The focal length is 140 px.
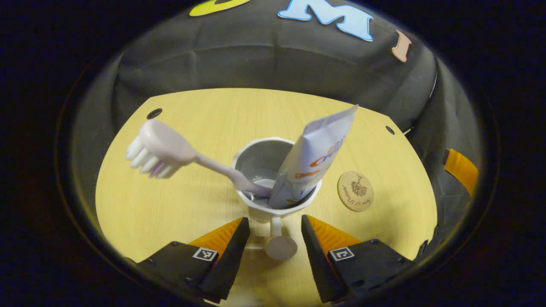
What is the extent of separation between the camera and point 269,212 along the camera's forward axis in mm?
103

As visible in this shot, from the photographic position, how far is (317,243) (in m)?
0.084

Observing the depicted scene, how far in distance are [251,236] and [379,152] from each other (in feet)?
1.410

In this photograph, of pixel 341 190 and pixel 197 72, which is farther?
pixel 197 72

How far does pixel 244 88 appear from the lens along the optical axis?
17.66 inches

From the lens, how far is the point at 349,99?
51.7 centimetres

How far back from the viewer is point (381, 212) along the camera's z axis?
211 mm

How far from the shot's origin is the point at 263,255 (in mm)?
148

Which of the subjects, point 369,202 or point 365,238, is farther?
point 369,202

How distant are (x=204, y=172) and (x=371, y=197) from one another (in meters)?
0.340

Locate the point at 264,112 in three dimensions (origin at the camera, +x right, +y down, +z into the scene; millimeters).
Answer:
(-25, -141, 358)

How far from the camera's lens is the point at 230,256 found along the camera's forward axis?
0.225ft

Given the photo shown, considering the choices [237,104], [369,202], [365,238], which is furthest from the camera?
[237,104]

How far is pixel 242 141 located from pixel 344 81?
513mm

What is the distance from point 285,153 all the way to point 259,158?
0.036m

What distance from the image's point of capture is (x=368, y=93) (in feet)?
1.525

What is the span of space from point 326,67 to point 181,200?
633mm

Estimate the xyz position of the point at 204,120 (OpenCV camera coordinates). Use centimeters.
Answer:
(-17.6, -10.7, 30.5)

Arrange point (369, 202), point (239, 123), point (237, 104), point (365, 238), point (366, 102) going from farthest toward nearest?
point (366, 102)
point (237, 104)
point (239, 123)
point (369, 202)
point (365, 238)

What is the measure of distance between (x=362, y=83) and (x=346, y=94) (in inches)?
4.17

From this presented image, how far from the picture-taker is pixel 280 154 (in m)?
0.177

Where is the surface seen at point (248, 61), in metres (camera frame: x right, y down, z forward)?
(-0.091, -0.399, 0.374)
